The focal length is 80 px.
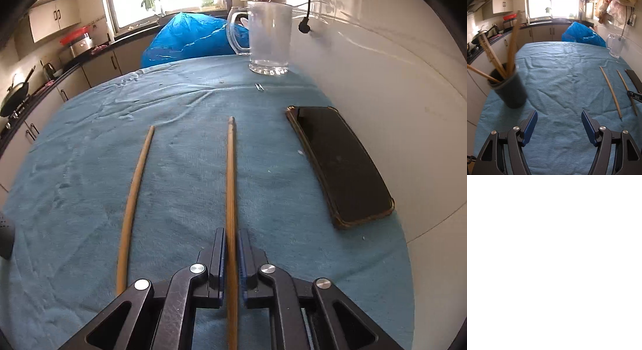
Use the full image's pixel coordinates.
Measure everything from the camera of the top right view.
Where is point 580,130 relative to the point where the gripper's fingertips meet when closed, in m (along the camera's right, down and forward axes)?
(0.049, 0.059, 0.036)

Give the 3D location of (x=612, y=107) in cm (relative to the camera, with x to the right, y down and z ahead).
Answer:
(17.1, 5.7, 19.7)

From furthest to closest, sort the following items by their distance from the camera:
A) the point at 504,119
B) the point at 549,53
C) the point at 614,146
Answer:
the point at 549,53, the point at 504,119, the point at 614,146

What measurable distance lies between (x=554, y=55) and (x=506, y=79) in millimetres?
296

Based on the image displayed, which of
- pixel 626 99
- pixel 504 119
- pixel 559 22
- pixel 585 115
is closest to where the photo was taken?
pixel 585 115

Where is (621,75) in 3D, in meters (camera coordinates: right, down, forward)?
(0.307, -0.059, 0.288)

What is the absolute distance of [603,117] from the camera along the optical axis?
180 mm

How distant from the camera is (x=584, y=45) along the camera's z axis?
48.1cm

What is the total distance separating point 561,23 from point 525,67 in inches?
49.28

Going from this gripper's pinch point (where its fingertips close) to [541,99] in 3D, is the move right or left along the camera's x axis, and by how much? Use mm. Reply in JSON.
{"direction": "left", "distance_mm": 44}

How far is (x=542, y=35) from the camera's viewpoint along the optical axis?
1.265m

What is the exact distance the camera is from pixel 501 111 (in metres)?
0.197

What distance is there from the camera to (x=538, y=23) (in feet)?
3.766

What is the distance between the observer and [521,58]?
0.382 metres

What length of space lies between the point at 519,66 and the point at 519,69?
0.023m

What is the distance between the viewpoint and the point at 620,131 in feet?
0.471

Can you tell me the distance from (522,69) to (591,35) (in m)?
0.726

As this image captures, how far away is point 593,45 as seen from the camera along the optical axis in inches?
21.49

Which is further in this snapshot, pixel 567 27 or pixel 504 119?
pixel 567 27

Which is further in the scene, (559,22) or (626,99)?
(559,22)

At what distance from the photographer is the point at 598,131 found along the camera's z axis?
0.065 metres

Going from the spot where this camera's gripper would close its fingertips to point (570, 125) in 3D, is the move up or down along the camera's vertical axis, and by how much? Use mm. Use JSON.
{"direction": "down", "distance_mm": 49}

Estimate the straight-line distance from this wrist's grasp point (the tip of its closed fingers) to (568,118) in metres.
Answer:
0.072

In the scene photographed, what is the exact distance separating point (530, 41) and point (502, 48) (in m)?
0.562

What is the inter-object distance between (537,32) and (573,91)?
1426mm

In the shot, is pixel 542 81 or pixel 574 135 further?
pixel 542 81

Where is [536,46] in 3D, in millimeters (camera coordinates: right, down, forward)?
(-117, -257, 470)
